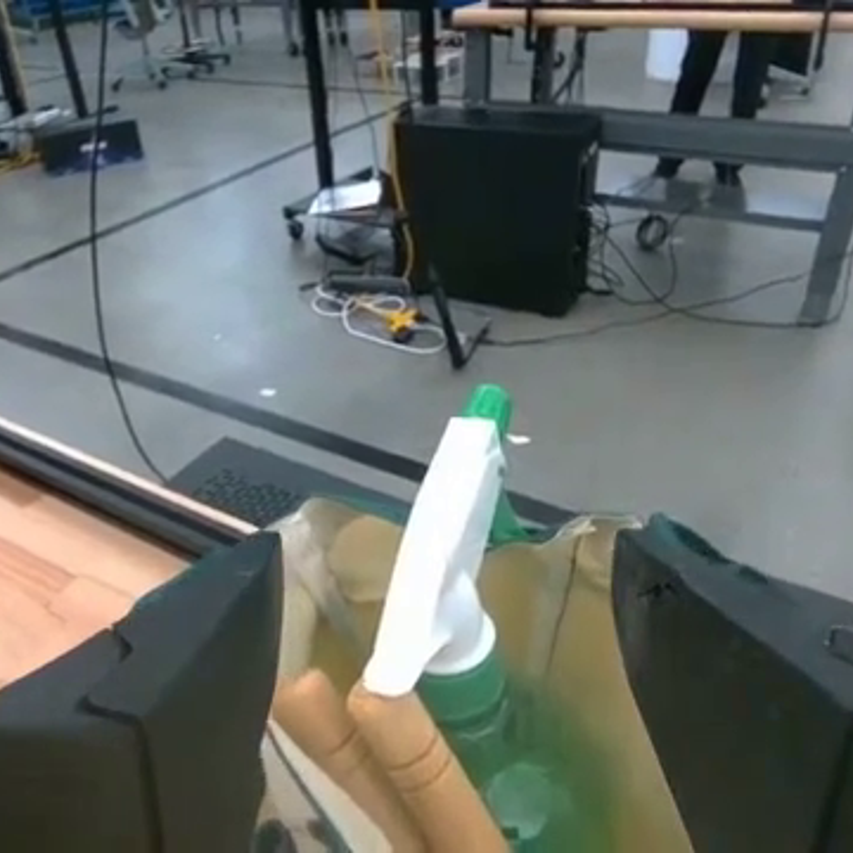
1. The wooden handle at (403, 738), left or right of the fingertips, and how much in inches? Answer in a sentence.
Measured sideways from the fingers, the position of the wooden handle at (403, 738) is 0.2 inches left.
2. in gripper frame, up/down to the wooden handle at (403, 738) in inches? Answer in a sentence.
In the wrist camera image, the vertical offset of the wooden handle at (403, 738) from the gripper's pointing line is 2.8 inches down.
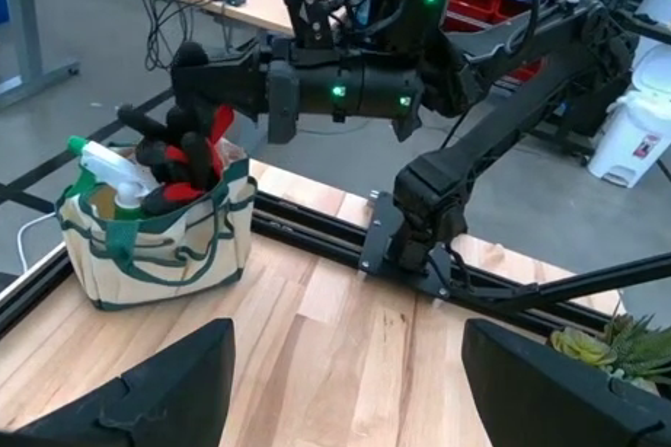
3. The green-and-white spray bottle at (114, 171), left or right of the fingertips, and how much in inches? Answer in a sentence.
Measured sideways from the fingers, the position of the green-and-white spray bottle at (114, 171) is 7.4 inches left.
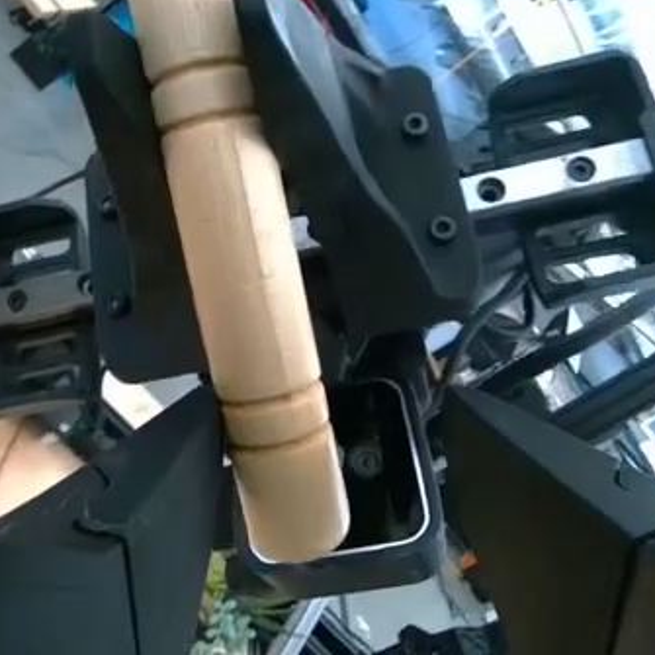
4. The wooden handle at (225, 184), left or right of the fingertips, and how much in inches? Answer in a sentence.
Measured sideways from the fingers, the position of the wooden handle at (225, 184) is 0.7 inches left.
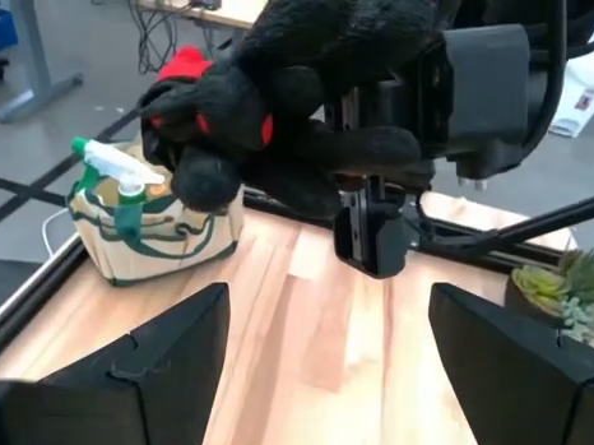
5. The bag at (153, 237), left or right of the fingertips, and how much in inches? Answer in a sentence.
Measured sideways from the fingers, the position of the bag at (153, 237) is 6.3 inches left.
